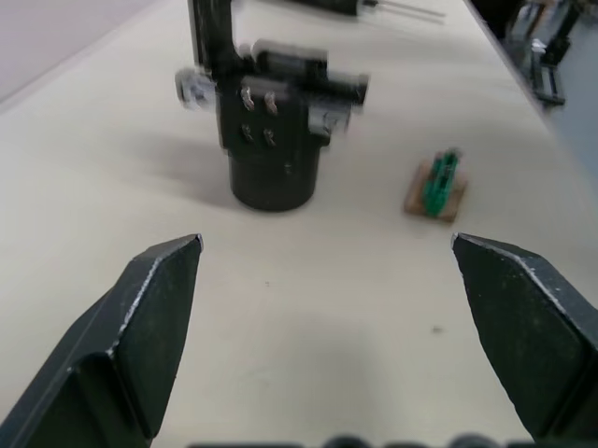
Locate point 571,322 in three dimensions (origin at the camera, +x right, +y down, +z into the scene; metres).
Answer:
(0.045, 0.017, 0.061)

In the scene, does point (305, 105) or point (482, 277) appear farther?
point (305, 105)

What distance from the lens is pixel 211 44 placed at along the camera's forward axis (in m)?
0.158

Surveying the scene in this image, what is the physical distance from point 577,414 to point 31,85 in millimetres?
373

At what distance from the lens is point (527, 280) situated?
71 mm

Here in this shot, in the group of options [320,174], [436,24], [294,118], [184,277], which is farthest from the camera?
[436,24]

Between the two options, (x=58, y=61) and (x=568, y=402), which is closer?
(x=568, y=402)

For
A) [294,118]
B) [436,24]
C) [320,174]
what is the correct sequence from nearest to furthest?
[294,118]
[320,174]
[436,24]

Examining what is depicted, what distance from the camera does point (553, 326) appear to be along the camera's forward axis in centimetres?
6.4

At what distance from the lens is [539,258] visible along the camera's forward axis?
7.6 centimetres

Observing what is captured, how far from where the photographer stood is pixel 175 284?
0.080 m

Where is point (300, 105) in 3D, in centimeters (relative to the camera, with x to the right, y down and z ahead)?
(0.0, -4.9, 15.3)

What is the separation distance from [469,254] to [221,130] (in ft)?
0.386

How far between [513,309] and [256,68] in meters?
0.148

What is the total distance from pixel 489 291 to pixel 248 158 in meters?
0.120

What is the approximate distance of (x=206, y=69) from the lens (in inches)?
6.52

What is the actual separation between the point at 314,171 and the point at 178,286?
0.122 meters

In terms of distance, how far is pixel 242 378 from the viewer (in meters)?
0.135

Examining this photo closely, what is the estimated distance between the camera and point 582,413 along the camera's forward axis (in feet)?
0.201

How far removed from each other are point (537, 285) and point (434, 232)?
13.4 cm

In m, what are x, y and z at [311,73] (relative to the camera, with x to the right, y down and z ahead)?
(0.006, -0.070, 0.172)

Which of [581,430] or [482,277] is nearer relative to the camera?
[581,430]

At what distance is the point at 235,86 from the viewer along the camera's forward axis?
0.158 meters
